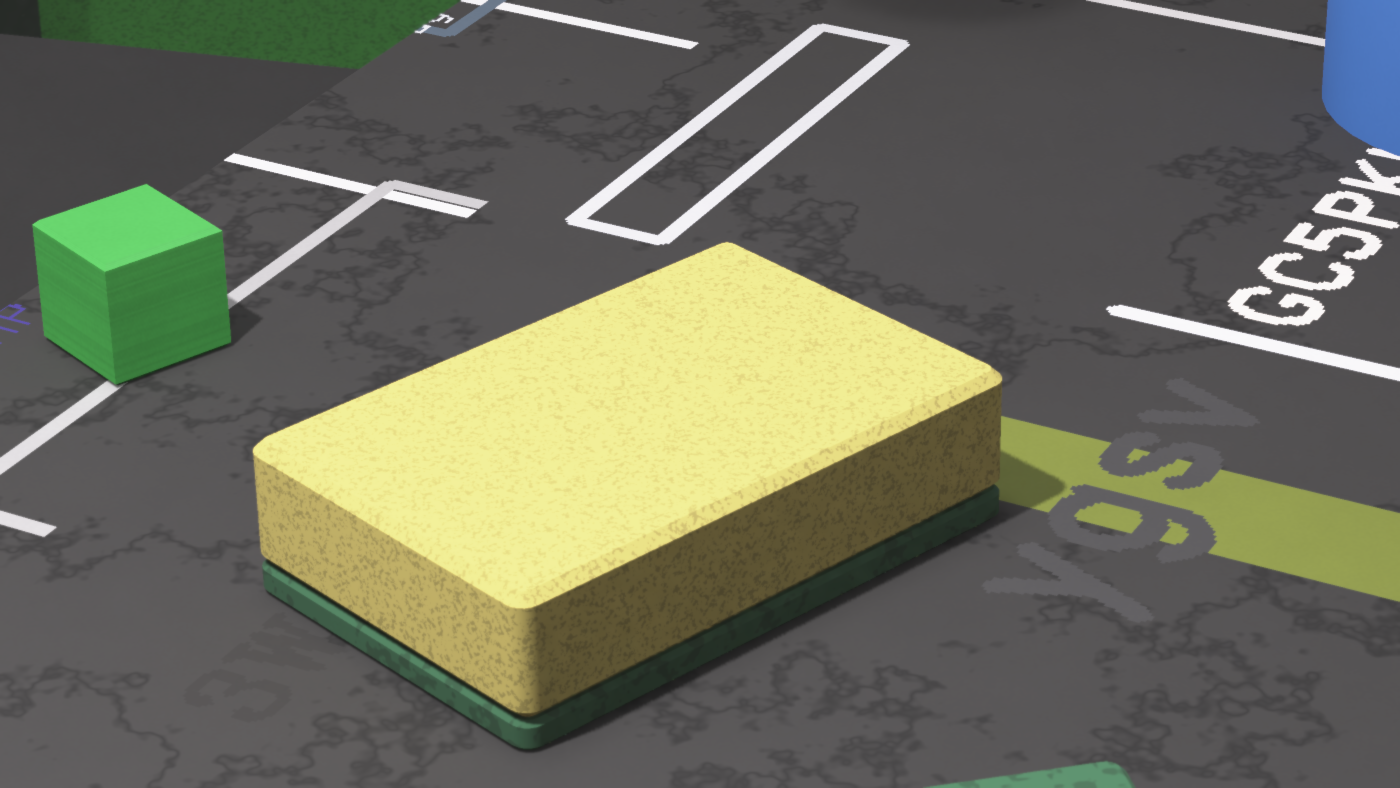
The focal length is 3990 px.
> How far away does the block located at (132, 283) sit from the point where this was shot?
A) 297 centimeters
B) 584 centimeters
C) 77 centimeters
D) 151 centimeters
C)
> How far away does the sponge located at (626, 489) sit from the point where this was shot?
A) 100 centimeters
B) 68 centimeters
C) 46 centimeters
B)
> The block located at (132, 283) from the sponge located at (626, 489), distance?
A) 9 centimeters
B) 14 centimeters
B)
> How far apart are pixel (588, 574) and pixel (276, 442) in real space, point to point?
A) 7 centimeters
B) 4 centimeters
A)
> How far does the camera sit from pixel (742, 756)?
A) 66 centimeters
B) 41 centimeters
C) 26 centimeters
A)
